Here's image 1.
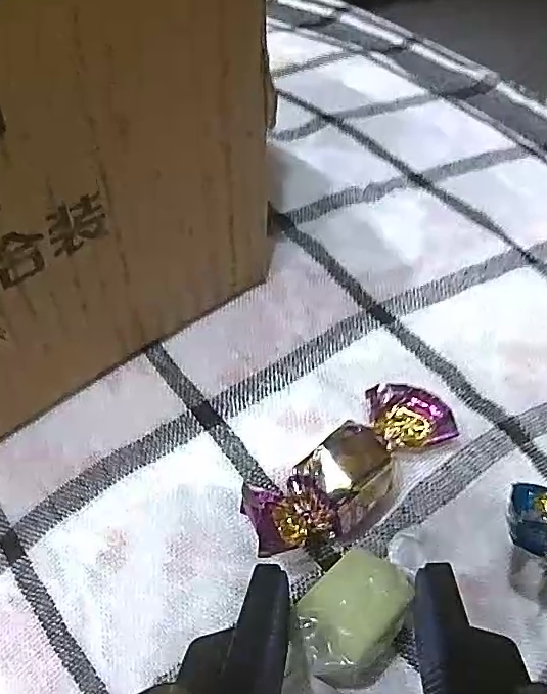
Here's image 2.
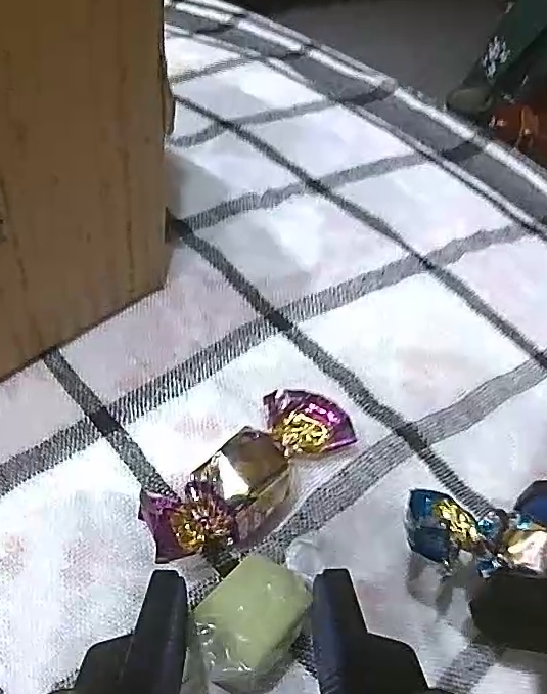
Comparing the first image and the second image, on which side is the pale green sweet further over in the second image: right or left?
Left.
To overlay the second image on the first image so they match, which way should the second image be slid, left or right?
Right.
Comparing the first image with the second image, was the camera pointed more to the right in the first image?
No.
